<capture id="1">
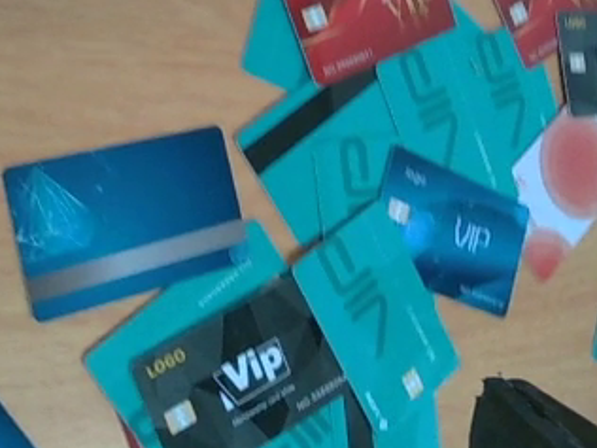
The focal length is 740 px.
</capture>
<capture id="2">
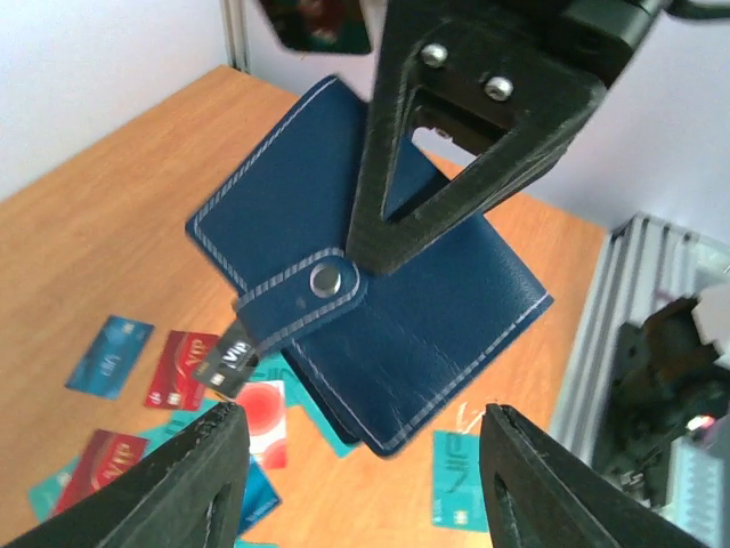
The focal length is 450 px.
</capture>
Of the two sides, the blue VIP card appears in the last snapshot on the left.
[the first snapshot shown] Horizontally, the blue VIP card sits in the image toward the left.
